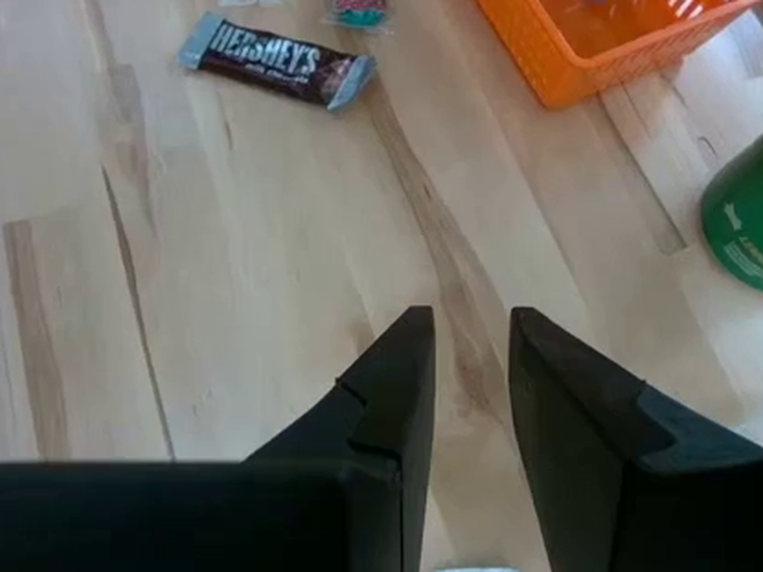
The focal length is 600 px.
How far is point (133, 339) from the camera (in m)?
0.236
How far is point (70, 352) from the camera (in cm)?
23.2
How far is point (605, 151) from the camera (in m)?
0.283
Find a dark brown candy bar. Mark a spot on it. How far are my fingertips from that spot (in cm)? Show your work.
Where the fingertips would meet: at (486, 343), depth ≈ 10.9 cm
Dark brown candy bar: at (322, 76), depth ≈ 27.4 cm
Forward = object depth - fingertip depth = 27.4 - 10.9 = 16.5 cm
Right of the fingertips ≈ -5.9 cm
Down from the fingertips ≈ -9.3 cm
Distance = √(forward² + right² + down²) = √(16.5² + (-5.9)² + (-9.3)²) = 19.8 cm
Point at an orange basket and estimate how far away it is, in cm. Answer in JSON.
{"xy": [591, 34], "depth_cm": 30.4}
